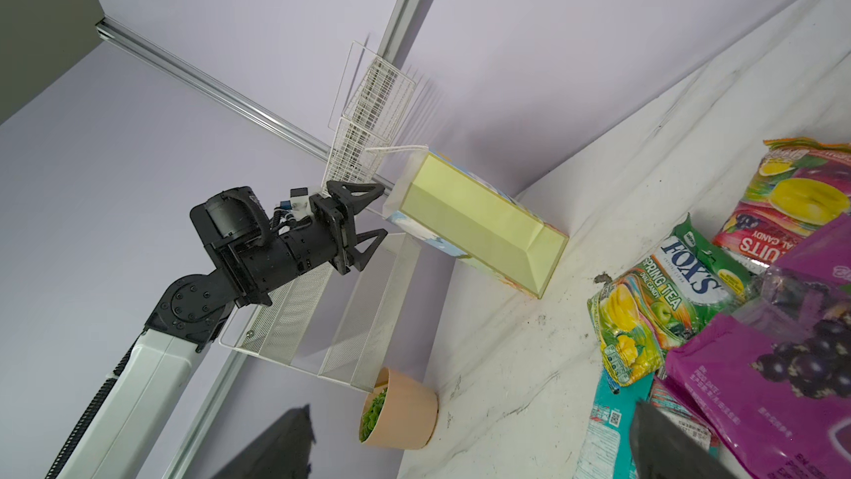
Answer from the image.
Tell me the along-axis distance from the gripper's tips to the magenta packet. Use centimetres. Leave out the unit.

7.1

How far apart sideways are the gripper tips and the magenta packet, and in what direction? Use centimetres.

19.2 to the right

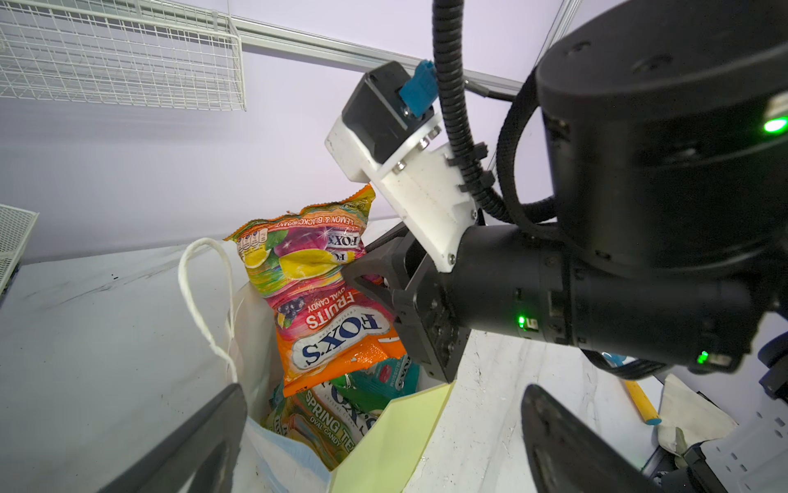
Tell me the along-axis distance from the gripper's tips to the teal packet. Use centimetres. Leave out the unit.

14.5

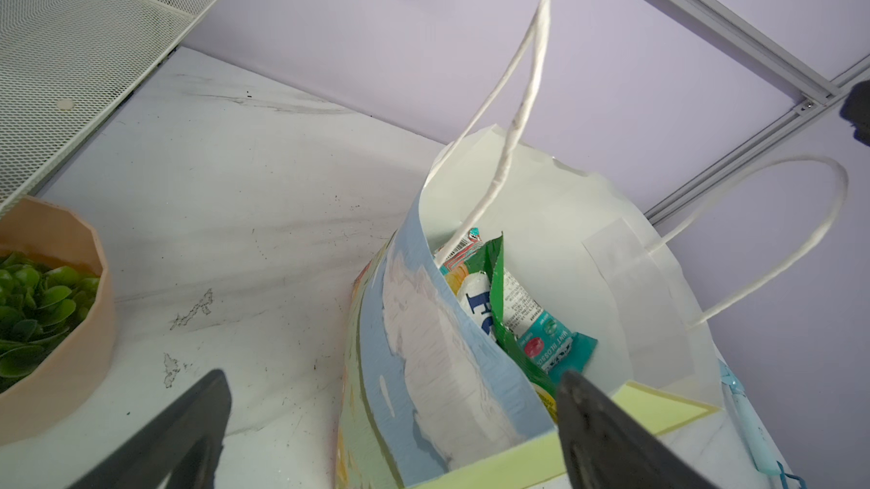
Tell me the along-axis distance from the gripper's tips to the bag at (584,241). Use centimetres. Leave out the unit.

18.4

